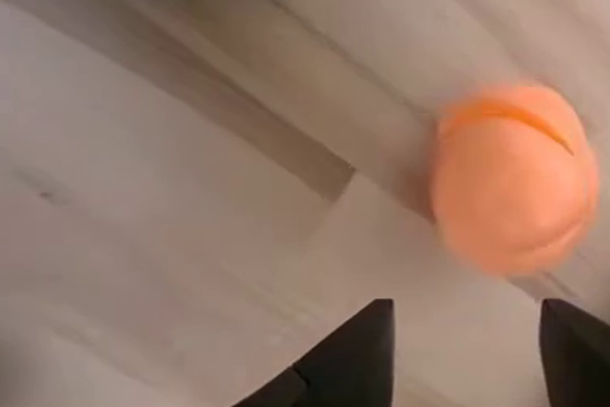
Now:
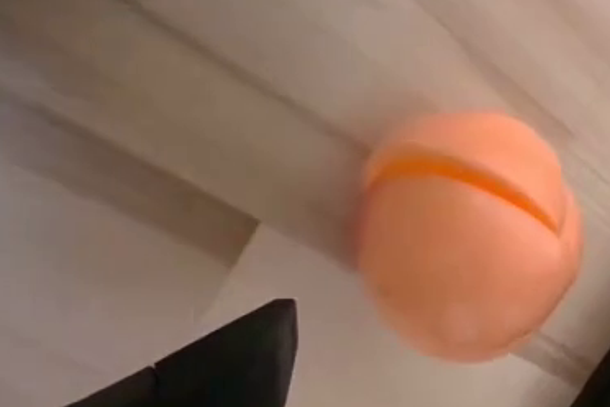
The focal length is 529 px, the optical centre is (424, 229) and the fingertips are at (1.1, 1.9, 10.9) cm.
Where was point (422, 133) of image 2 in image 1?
[482, 91]
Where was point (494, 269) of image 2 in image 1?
[534, 182]
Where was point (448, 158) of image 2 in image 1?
[503, 104]
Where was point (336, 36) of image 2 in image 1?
[417, 38]
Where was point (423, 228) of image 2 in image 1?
[483, 151]
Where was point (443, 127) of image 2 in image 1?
[498, 90]
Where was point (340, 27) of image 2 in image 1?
[420, 31]
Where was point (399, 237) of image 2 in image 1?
[463, 159]
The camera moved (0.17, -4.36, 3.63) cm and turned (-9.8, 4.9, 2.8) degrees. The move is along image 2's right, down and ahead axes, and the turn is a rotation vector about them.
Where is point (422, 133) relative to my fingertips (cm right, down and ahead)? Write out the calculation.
Match in image 1: (482, 91)
Lens distortion: small
With the camera's turn undone = (482, 91) rotated by (9.8, -4.9, -2.8) degrees = (429, -12)
Parallax in y = -12 - 133 = -145 px
Pixels from centre = -12 - 229 = -241 px
Depth = (focal length * move down - pixels from centre * move ahead) / parallax = (529 * (-4.36) - (-241) * 3.63) / (-145) = (-2306.44 - (-874.83)) / (-145) = -1431.61 / (-145) = 9.9 cm
Right of the camera = (x - centre x) * depth / focal length = (422 - 424) * 9.9 / 529 = 0.0 cm
Down from the camera = (y - centre y) * depth / focal length = (133 - 229) * 9.9 / 529 = -1.8 cm
From the fingertips = (right, down, depth) - fingertips = (0.0, -1.8, 9.9) - (1.1, 1.9, 10.9) = (-1.1, -3.7, -1.0) cm
Between the fingers? no
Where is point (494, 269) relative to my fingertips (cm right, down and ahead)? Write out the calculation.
Match in image 1: (534, 182)
Lens distortion: small
With the camera's turn undone = (534, 182) rotated by (9.8, -4.9, -2.8) degrees = (485, 85)
Parallax in y = 85 - 269 = -184 px
Pixels from centre = 85 - 229 = -144 px
Depth = (focal length * move down - pixels from centre * move ahead) / parallax = (529 * (-4.36) - (-144) * 3.63) / (-184) = (-2306.44 - (-522.72)) / (-184) = -1783.72 / (-184) = 9.7 cm
Right of the camera = (x - centre x) * depth / focal length = (494 - 424) * 9.7 / 529 = 1.3 cm
Down from the camera = (y - centre y) * depth / focal length = (269 - 229) * 9.7 / 529 = 0.7 cm
From the fingertips = (right, down, depth) - fingertips = (1.3, 0.7, 9.7) - (1.1, 1.9, 10.9) = (0.2, -1.2, -1.2) cm
Between the fingers? maybe
